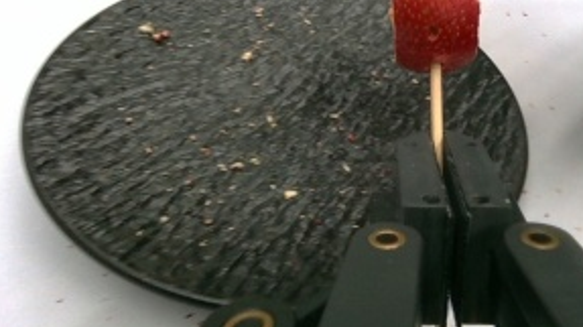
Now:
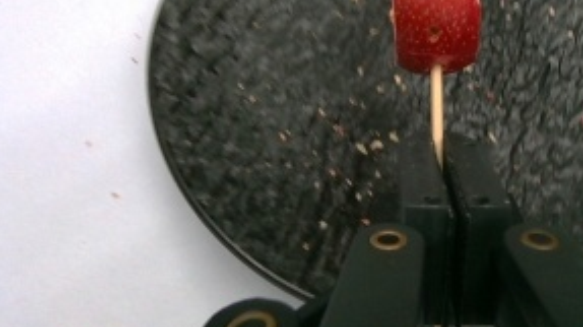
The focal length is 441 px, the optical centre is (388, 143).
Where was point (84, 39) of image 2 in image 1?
out of view
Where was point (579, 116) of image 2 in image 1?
hidden
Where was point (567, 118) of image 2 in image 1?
hidden
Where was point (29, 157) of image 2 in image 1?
out of view
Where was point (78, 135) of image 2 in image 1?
out of view
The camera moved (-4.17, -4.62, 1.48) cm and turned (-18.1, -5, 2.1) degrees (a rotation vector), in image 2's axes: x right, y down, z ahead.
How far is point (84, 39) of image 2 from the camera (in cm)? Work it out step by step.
In image 1: out of view, so can't triangulate
Depth by eye ≈ 17.9 cm
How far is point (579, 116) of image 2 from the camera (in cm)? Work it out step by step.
In image 1: hidden, so can't triangulate
Depth by eye ≈ 17.4 cm
